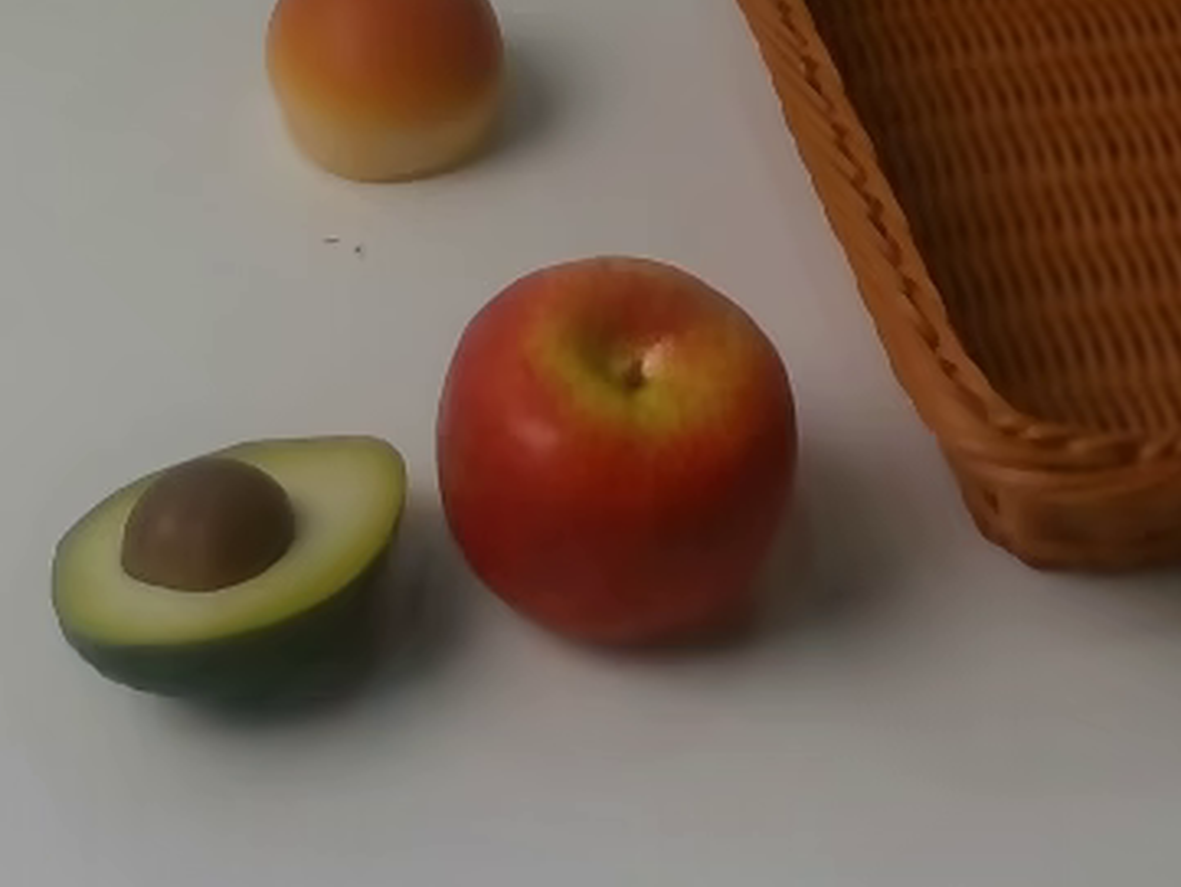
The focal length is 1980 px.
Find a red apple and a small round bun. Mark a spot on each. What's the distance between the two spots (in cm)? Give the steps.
Red apple: at (616, 443), depth ≈ 42.1 cm
Small round bun: at (387, 50), depth ≈ 54.3 cm
Difference in the image plane ≈ 12.3 cm
Depth difference = 54.3 − 42.1 = 12.2 cm
Total distance = √(difference in the image plane² + depth difference²) = √(12.3² + 12.2²) = 17.3 cm
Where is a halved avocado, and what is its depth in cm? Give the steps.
Location: (233, 564)
Edge pixels: (57, 569), (384, 569)
Size in the image = 384 − 57 = 327 px
Actual size ≈ 7.3 cm
Distance = focal length × actual size / size in the image = 1980 × 7.3 / 327 = 44.2 cm
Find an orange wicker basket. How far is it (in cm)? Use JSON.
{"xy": [1068, 83], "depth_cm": 57.5}
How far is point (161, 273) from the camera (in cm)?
54.7
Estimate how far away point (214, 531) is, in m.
0.44
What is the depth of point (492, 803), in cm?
43.9
